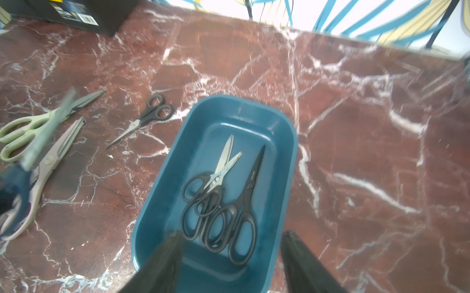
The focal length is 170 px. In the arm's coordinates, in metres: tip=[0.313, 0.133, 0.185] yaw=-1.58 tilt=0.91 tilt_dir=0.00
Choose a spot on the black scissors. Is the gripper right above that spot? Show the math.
Black scissors: at (242, 204)
Spot straight below the gripper: (232, 232)
Gap right in the picture ≈ 0.016 m
Gap up in the picture ≈ 0.037 m
Picture right, in the arm's axes = (cos(yaw), sin(yaw)) = (cos(-1.58), sin(-1.58)) = (-0.009, -1.000)
Picture up, in the arm's axes = (-sin(yaw), cos(yaw)) = (1.000, -0.009)
Move = gap right × picture right + gap up × picture up = 0.016 × (-0.009, -1.000) + 0.037 × (1.000, -0.009) = (0.037, -0.016) m
Target = tip + move = (0.313, 0.133) + (0.037, -0.016) = (0.350, 0.117) m
Distance to move = √(0.037² + (-0.016)²) = 0.040 m
Lined up (within 0.02 m)? 0.040 ≥ 0.02, so no
